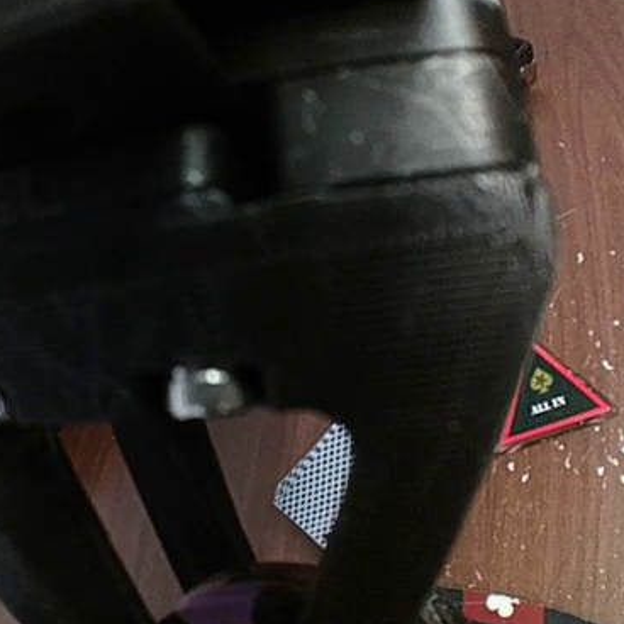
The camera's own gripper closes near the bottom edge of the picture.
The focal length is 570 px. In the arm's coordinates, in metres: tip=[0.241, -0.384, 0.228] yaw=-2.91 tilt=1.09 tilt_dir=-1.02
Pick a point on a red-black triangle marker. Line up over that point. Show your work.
Red-black triangle marker: pixel (557, 401)
Going straight down, the gripper lands at: (256, 611)
Error right in the picture ≈ 0.058 m
Error up in the picture ≈ 0.100 m
Picture right, in the arm's axes = (cos(yaw), sin(yaw)) = (cos(-2.91), sin(-2.91)) = (-0.973, -0.230)
Picture up, in the arm's axes = (-sin(yaw), cos(yaw)) = (0.230, -0.973)
Move = error right · picture right + error up · picture up = 0.058 · (-0.973, -0.230) + 0.100 · (0.230, -0.973) = (-0.033, -0.111) m
Target = tip + move = (0.241, -0.384) + (-0.033, -0.111) = (0.208, -0.495) m
Distance to move = √((-0.033)² + (-0.111)²) = 0.116 m
Lined up before moving (within 0.02 m)? 0.116 ≥ 0.02, so no
